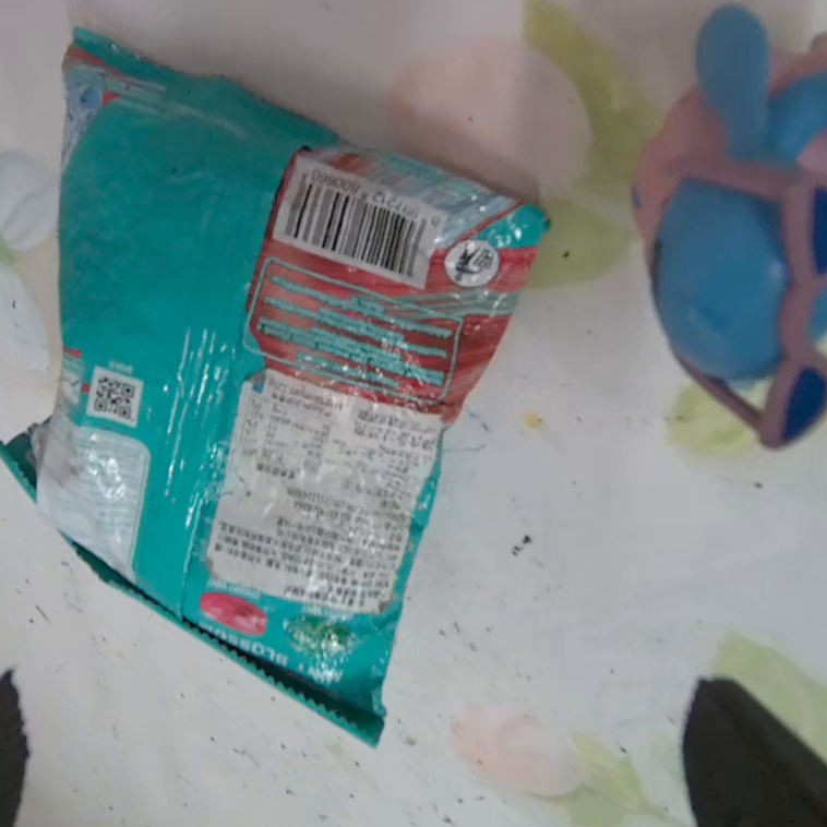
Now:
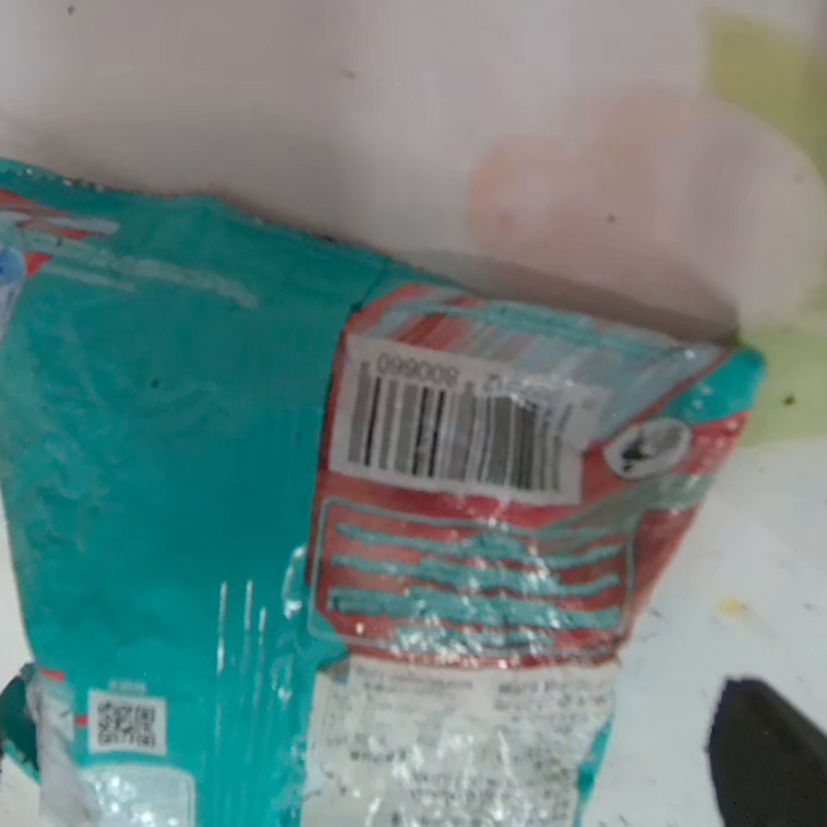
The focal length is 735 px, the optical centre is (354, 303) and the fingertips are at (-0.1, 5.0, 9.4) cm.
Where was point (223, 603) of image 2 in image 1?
[191, 318]
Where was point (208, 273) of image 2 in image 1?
[219, 116]
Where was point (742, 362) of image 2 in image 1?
[532, 214]
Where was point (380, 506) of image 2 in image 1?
[299, 266]
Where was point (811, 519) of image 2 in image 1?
[579, 347]
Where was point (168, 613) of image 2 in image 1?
[155, 317]
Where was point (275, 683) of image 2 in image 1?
[215, 383]
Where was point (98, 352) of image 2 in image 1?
[141, 152]
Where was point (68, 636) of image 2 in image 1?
[89, 327]
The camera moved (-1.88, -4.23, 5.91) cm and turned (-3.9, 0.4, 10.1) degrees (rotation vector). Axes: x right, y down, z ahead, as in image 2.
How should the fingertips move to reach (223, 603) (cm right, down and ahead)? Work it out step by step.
Match in image 1: (191, 318)
Lens distortion: small
With the camera's turn undone = (191, 318) rotated by (3.9, -0.4, -10.1) degrees = (186, 297)
Shift in y = 297 - 603 = -306 px
Pixels from centre = 297 - 303 = -6 px
Depth = (focal length × move down - pixels from centre × move ahead) / shift = (735 × (-4.23) - (-6) × 5.91) / (-306) = (-3109.05 - (-35.46)) / (-306) = -3073.59 / (-306) = 10.0 cm
Right of the camera ≈ -1.8 cm
Down from the camera ≈ 3.8 cm
From the fingertips = (right, down, depth) - fingertips = (-1.8, 3.8, 10.0) - (-0.1, 5.0, 9.4) = (-1.7, -1.2, 0.6) cm
Between the fingers? maybe
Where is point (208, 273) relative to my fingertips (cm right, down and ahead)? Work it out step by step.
Match in image 1: (219, 116)
Lens distortion: small, but non-square pixels can throw off triangulation
Estimated depth ≈ 11.4 cm
Right of the camera = (x - centre x) × depth / focal length = (208 - 354) × 11.4 / 735 = -2.3 cm
Down from the camera = (y - centre y) × depth / focal length = (273 - 303) × 11.4 / 735 = -0.5 cm
From the fingertips = (right, down, depth) - fingertips = (-2.3, -0.5, 11.4) - (-0.1, 5.0, 9.4) = (-2.2, -5.5, 2.0) cm
Between the fingers? no
